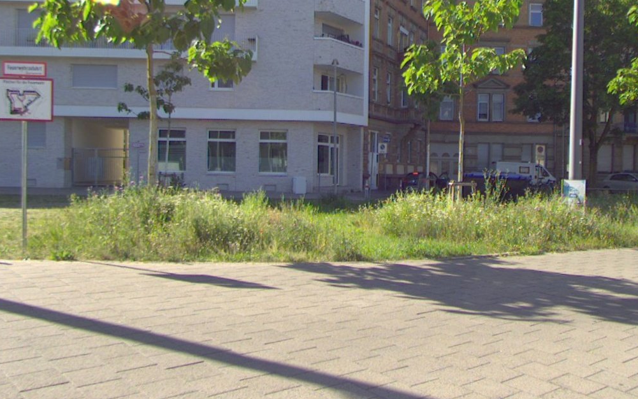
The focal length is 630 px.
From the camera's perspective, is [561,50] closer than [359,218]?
No

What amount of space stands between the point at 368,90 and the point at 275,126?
6198 millimetres

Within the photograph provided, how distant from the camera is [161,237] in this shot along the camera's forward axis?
9742 millimetres

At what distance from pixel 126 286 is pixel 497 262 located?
5302 mm

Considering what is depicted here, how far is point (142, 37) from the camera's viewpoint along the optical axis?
9692mm

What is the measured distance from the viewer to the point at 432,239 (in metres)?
11.4

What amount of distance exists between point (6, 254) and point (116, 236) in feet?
4.73

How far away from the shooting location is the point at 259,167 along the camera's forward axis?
34890 millimetres

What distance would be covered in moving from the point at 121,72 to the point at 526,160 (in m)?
28.3

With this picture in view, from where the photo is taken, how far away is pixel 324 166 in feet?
129

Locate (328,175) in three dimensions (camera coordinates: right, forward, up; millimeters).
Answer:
(590, 36341, 1347)

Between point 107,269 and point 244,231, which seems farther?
point 244,231

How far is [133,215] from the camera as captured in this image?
11.0 metres

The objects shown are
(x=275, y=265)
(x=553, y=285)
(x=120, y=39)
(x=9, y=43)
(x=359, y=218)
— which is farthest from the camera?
(x=9, y=43)

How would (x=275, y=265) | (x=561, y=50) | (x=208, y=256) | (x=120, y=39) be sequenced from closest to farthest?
(x=275, y=265)
(x=208, y=256)
(x=120, y=39)
(x=561, y=50)

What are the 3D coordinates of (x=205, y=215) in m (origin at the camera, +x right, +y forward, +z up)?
(-1.80, 10.14, -0.23)

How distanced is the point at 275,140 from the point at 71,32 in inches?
936

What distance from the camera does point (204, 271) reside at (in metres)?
7.83

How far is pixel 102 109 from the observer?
3404cm

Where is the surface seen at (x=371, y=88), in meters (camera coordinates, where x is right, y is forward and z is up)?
(3.20, 38.21, 6.48)

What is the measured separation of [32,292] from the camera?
21.1 feet

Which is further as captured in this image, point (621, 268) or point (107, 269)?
point (621, 268)

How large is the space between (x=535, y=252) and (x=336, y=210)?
9289 mm
